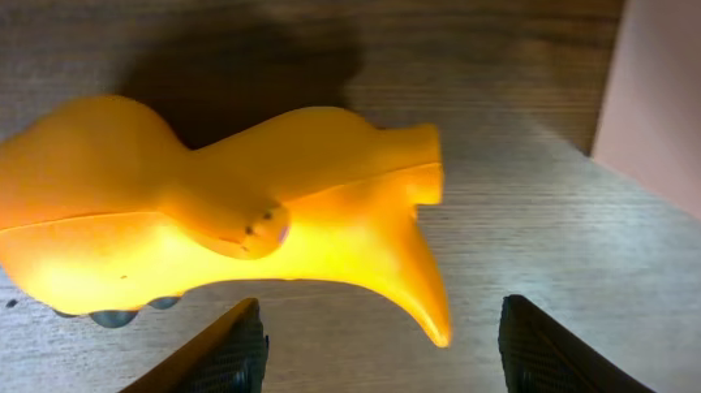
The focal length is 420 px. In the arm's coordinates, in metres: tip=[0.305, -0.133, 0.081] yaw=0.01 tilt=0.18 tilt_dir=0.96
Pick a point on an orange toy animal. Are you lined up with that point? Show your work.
Orange toy animal: at (129, 219)
Going straight down, the gripper lands at: (374, 264)
Gap right in the image: about -0.063 m
Gap up in the image: about 0.016 m
Image right, in the arm's axes = (cos(yaw), sin(yaw)) = (cos(0.01), sin(0.01)) = (1.000, 0.010)
Image up, in the arm's axes = (-sin(yaw), cos(yaw)) = (-0.010, 1.000)
Move = gap right * image right + gap up * image up = -0.063 * (1.000, 0.010) + 0.016 * (-0.010, 1.000) = (-0.063, 0.015) m
Target = tip + move = (0.305, -0.133) + (-0.063, 0.015) = (0.242, -0.118) m
Length of the move = sqrt((-0.063)^2 + 0.015^2) = 0.065 m
Lined up (within 0.02 m)? 0.065 >= 0.02, so no
